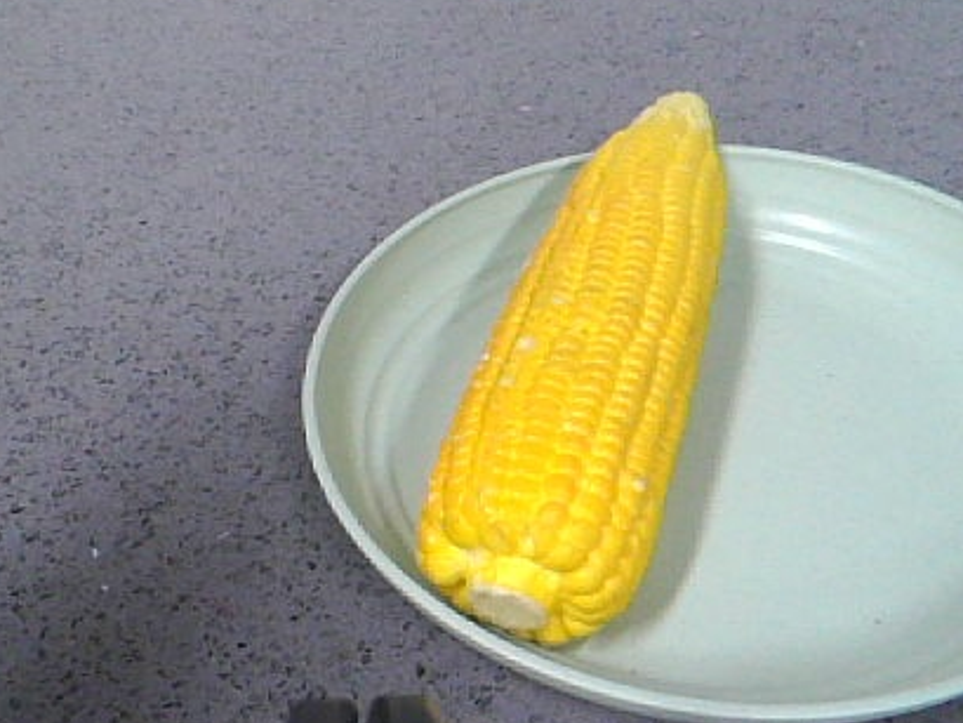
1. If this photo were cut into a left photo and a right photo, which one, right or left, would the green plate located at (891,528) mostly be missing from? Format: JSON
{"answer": "left"}
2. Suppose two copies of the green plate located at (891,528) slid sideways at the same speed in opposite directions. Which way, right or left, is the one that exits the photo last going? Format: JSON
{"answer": "left"}
